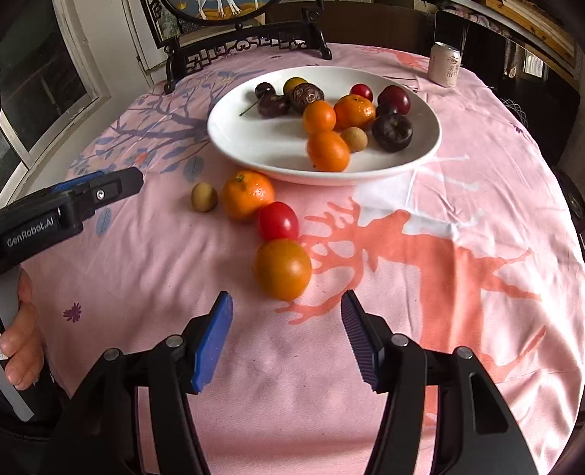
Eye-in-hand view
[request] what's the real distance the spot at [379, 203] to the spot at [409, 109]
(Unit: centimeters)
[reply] 14.9 centimeters.
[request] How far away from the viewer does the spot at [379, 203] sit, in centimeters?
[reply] 18.3 centimeters.
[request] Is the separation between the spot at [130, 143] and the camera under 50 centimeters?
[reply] Yep.
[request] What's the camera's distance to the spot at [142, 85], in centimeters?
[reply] 98.9 centimeters.
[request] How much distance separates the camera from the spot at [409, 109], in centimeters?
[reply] 22.5 centimeters.
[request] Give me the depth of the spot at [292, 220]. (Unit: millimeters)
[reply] 161 millimeters.
